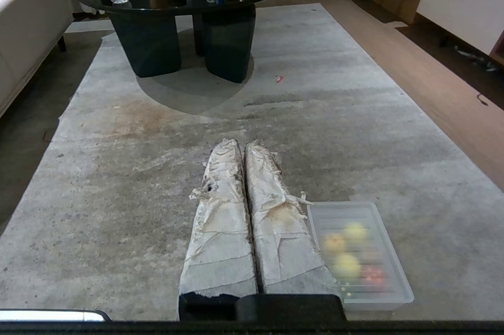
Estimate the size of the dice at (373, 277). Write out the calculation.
Real size ≈ 5.9 cm
Edges: (360, 276), (386, 279)
Size in pixels = √((386 - 360)² + (279 - 276)²) = 26 px
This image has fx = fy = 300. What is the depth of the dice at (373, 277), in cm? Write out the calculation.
Distance from the camera = focal length × real size / size in pixels = 300 × 5.9 / 26 = 68.1 cm
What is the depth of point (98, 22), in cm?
213.9
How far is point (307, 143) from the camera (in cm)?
111.5
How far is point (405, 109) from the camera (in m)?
1.236
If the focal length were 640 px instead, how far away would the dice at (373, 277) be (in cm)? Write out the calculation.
Distance from the camera = focal length × real size / size in pixels = 640 × 5.9 / 26 = 145.2 cm
